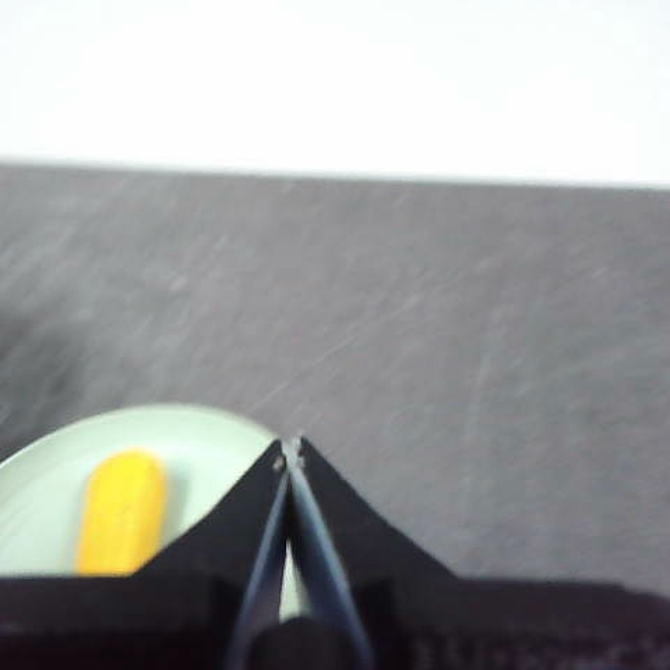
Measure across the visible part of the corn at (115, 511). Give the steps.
True size ~ 4.0 cm
Edges: (83, 507), (163, 518)
Size in the image = sqrt((163 - 83)**2 + (518 - 507)**2) = 81 px
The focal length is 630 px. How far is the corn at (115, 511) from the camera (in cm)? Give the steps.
Distance = focal length * true size / size in the image = 630 * 4.0 / 81 = 31.1 cm
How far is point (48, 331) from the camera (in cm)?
51.9
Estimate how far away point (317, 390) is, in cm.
44.8
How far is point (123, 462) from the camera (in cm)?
33.9
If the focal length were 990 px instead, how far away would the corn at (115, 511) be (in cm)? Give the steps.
Distance = focal length * true size / size in the image = 990 * 4.0 / 81 = 48.9 cm
